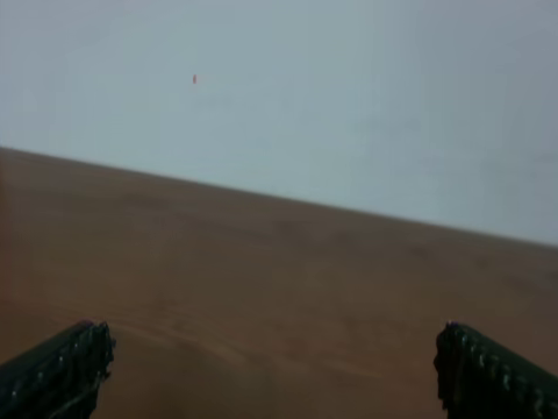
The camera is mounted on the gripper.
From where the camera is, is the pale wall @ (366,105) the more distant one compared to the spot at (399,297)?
Yes.
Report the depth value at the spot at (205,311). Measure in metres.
0.365
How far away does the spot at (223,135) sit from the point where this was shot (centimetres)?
60.0
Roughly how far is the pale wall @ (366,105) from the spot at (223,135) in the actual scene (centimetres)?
22.4
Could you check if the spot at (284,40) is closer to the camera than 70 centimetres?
Yes.
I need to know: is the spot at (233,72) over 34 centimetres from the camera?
Yes.
